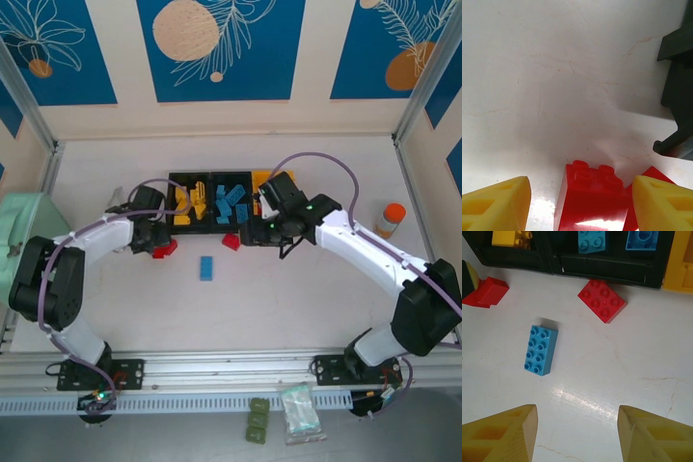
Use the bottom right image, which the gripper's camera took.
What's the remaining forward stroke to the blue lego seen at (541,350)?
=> I'd say 14.7 cm.
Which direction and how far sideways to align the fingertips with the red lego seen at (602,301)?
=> 2.7 cm right.
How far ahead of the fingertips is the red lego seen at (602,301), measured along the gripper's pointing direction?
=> The red lego seen at (602,301) is 14.3 cm ahead.
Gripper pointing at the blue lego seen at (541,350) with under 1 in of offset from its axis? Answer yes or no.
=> No.
